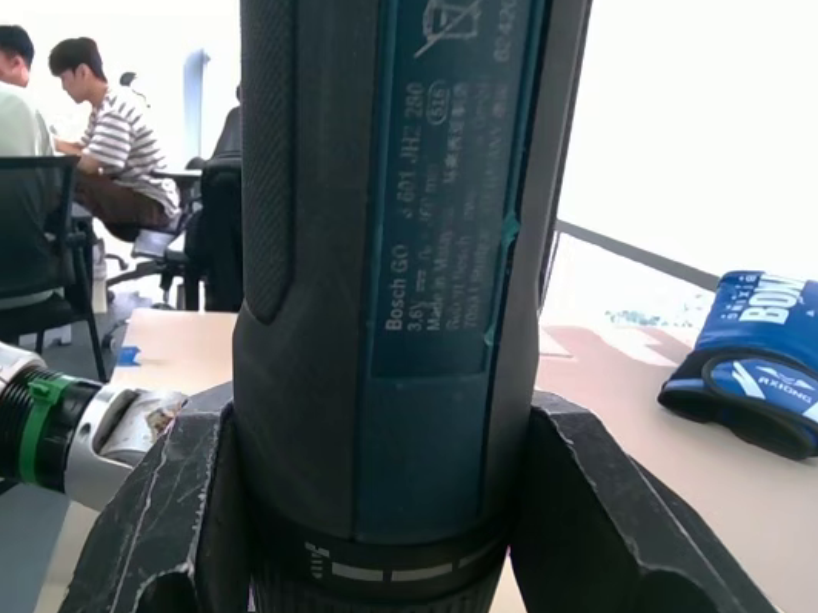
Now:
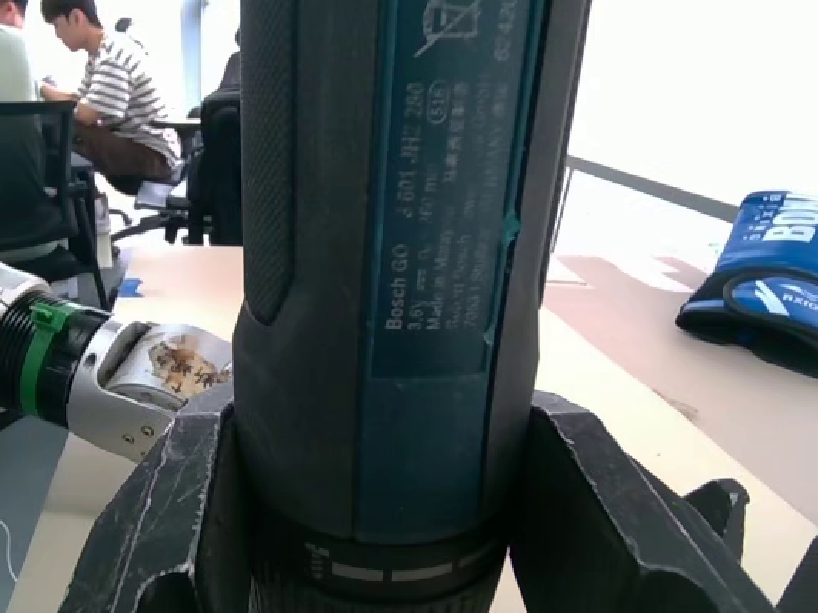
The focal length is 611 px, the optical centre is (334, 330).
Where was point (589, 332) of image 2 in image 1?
hidden
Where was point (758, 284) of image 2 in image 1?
[736, 366]
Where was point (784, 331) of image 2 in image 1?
[761, 413]
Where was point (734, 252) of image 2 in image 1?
[712, 331]
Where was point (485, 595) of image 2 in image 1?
on the gripper
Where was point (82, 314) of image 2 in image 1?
moved
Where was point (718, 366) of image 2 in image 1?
[699, 446]
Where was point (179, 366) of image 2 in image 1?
hidden
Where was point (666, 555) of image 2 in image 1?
on the gripper
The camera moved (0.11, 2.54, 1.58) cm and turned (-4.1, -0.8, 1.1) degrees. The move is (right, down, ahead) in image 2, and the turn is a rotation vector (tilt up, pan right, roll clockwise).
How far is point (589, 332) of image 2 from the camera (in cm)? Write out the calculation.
In image 1: hidden, so can't triangulate
Depth by eye ~ 52.1 cm
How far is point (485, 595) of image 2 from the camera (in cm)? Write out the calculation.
In image 1: it moves with the camera, so can't triangulate
Depth by eye ~ 8.1 cm
